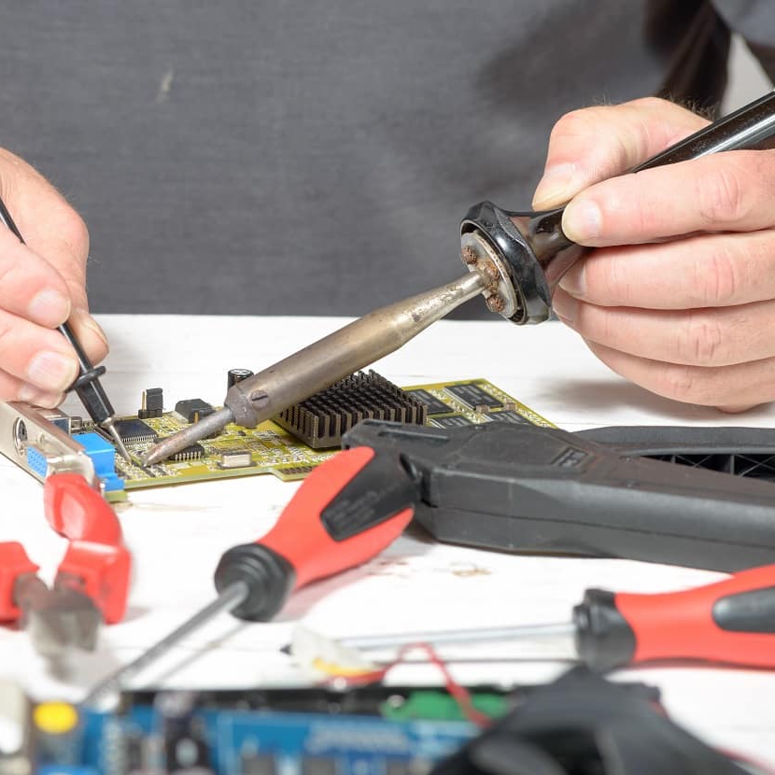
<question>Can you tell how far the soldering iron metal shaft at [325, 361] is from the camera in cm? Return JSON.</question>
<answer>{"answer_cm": 69.4}</answer>
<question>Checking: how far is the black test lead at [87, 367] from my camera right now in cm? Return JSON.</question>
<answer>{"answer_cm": 69.3}</answer>
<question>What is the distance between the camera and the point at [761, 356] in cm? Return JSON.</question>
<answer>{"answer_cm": 74.6}</answer>
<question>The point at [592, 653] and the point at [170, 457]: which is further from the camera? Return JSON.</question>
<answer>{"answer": "point at [170, 457]"}</answer>
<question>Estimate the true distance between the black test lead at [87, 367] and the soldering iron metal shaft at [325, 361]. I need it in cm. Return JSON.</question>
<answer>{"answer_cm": 8.6}</answer>
